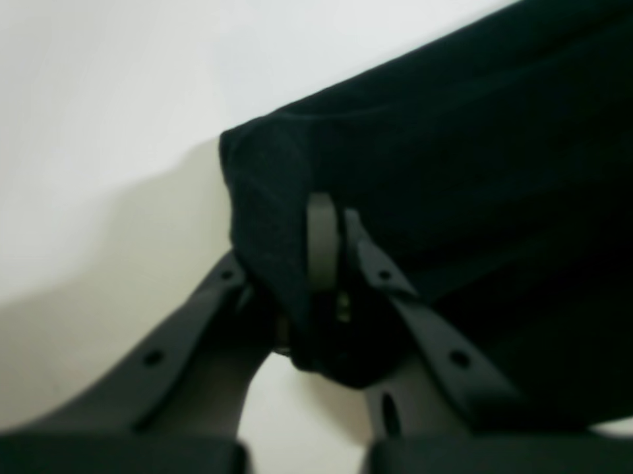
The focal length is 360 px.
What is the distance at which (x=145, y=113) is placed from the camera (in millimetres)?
156

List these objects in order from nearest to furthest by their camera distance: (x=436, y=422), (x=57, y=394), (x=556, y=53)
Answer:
(x=436, y=422)
(x=556, y=53)
(x=57, y=394)

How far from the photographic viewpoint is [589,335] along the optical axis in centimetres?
15.6

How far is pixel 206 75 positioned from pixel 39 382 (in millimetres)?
187

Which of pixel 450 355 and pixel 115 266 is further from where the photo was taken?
pixel 115 266

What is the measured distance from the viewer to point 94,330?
181mm

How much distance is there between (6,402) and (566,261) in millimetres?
299

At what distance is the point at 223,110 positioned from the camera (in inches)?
6.01

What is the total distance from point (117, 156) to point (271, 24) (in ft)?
0.293

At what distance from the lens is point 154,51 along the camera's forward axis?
0.494 ft

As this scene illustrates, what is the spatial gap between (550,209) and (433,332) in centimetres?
11.0

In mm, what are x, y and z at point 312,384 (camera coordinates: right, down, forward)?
(-2, 72, 173)

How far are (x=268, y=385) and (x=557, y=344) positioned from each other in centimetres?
13.3

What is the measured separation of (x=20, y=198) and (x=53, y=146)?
1.28 inches

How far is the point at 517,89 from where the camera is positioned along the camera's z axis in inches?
5.53

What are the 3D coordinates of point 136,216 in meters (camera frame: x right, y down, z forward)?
(-0.084, -0.010, 0.166)

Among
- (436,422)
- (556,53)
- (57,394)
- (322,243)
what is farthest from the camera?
(57,394)

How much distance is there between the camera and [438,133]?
5.56 inches

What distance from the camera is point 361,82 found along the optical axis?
139mm

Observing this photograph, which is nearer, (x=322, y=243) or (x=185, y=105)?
(x=322, y=243)

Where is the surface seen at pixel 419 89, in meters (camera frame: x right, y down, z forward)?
(0.040, -0.058, 0.141)

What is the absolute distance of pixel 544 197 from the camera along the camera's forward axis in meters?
0.146

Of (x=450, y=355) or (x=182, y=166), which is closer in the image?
(x=450, y=355)
